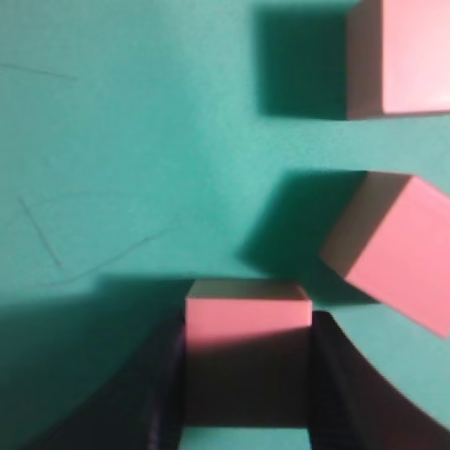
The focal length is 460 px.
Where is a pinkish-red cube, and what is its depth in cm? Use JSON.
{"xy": [247, 325], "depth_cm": 10.7}
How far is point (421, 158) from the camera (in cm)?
13.7
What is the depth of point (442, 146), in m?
0.137
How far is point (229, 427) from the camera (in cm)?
10.9
